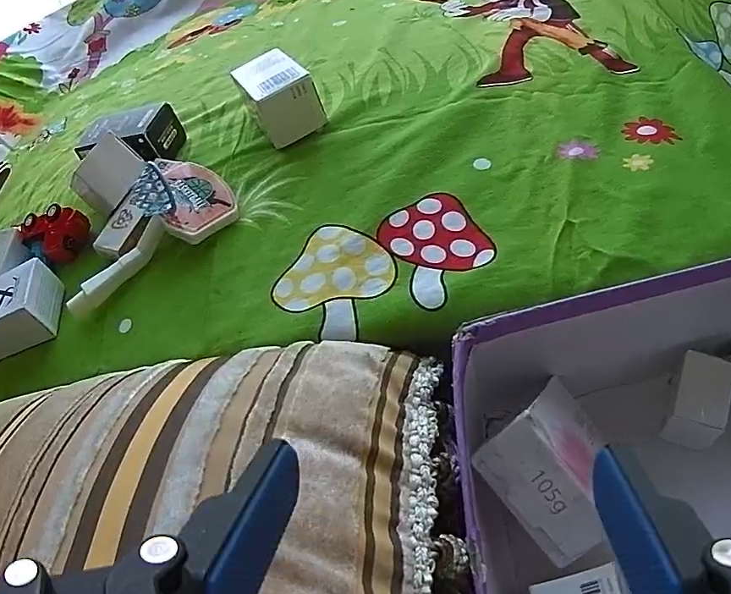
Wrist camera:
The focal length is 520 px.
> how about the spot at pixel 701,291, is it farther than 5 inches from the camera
Yes
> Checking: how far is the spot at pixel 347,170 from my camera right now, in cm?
Approximately 31.2 centimeters
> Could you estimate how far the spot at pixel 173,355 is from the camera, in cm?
Approximately 26.8 centimeters
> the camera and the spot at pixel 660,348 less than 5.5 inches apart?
No
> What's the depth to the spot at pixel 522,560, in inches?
Approximately 8.2 inches
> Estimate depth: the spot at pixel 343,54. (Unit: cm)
Approximately 40.1 centimeters
